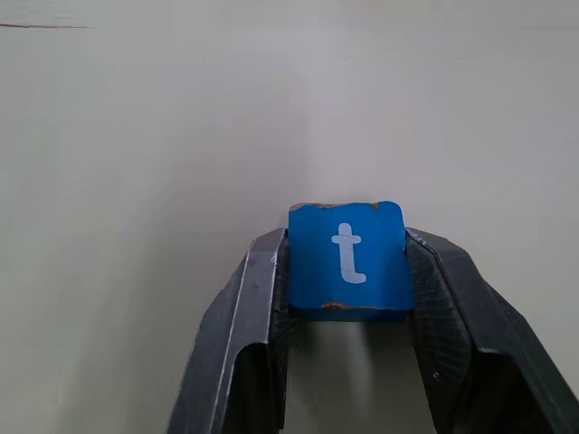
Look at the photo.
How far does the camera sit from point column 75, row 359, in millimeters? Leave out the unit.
94
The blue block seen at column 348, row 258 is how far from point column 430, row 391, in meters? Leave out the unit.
0.035
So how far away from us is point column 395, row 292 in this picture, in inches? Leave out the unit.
3.4
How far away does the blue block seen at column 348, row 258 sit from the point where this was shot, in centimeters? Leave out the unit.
9.3
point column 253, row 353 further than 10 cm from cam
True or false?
false
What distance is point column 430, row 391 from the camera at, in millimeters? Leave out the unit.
73
